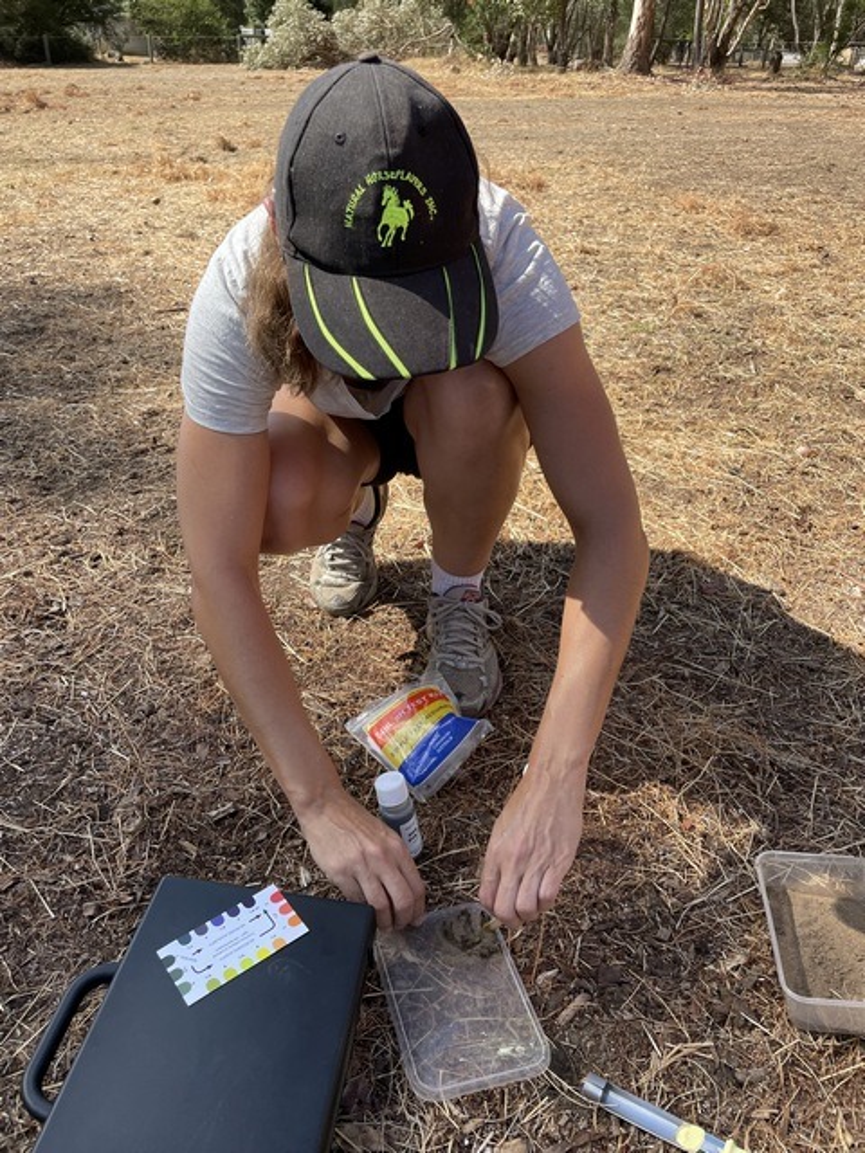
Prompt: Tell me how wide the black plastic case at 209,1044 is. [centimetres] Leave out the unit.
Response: 27.2

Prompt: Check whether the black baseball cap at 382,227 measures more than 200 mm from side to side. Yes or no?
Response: no

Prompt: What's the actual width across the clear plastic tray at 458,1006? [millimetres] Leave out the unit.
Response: 114

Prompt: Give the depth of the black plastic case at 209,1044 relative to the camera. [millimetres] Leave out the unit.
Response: 939

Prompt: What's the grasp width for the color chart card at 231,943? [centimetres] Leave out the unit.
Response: 5.0

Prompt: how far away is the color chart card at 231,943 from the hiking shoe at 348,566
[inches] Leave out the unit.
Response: 22.6

